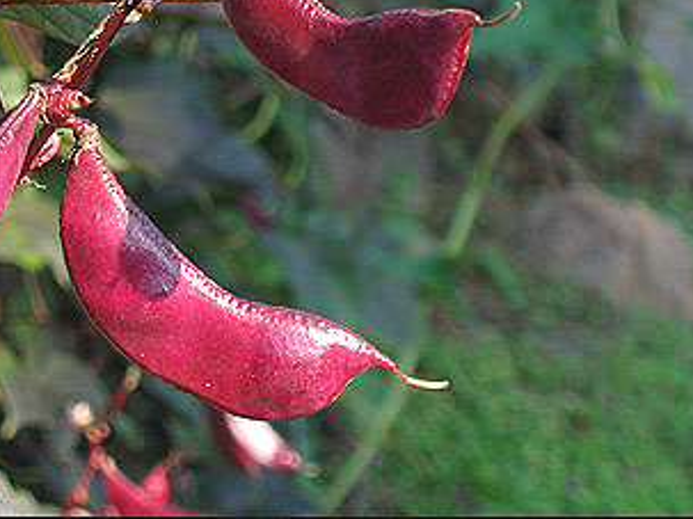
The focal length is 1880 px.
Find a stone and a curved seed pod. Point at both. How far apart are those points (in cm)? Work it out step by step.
Stone: pixel (611, 250), depth ≈ 237.8 cm
Curved seed pod: pixel (197, 309), depth ≈ 37.9 cm
Offset across the image ≈ 37.8 cm
Depth offset = 237.8 - 37.9 = 199.9 cm
Straight-line distance = √(offset across the image² + depth offset²) = √(37.8² + 199.9²) = 203.4 cm
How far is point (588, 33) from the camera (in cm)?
182.7
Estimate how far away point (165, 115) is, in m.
0.841
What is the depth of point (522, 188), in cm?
267.1
